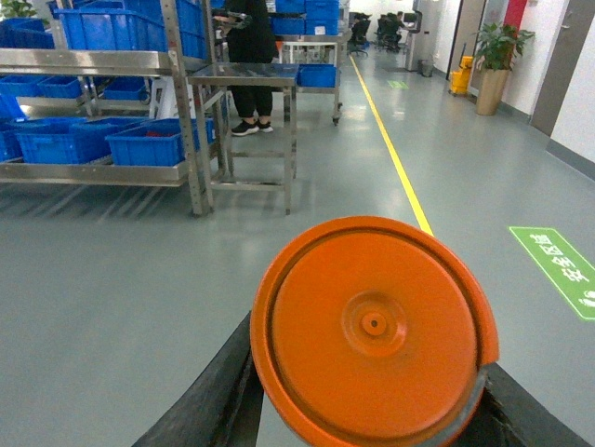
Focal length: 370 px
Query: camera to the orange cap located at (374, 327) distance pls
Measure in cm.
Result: About 7.2 centimeters
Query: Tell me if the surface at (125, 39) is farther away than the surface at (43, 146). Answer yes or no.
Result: No
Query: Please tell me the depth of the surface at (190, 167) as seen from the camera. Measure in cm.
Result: About 206.0 centimeters
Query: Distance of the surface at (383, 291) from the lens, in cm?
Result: About 7.2 centimeters
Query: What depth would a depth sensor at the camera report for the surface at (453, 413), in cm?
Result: About 6.5 centimeters
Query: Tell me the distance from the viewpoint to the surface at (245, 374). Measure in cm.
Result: About 6.8 centimeters
